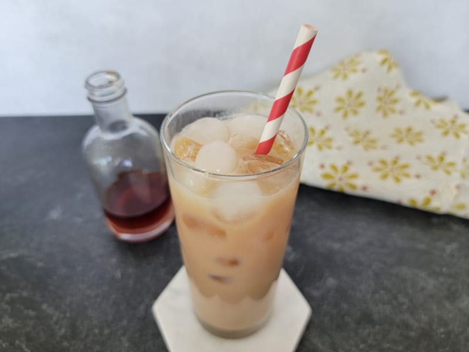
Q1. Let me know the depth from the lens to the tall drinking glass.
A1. 36 centimetres

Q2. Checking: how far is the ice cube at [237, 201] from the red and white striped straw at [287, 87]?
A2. 7 centimetres

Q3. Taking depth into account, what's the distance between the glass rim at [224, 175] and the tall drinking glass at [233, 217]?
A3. 3 centimetres

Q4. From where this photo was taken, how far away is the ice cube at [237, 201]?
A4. 35 centimetres

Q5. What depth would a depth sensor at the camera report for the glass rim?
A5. 34 centimetres

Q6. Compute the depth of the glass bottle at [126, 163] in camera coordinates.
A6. 49 centimetres

